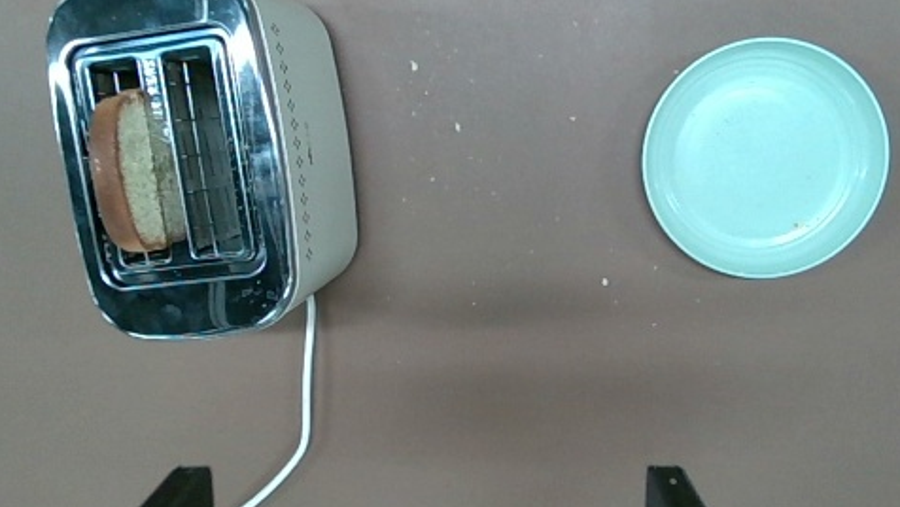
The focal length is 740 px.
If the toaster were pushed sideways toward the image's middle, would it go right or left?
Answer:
right
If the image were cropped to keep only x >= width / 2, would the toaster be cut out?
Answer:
yes
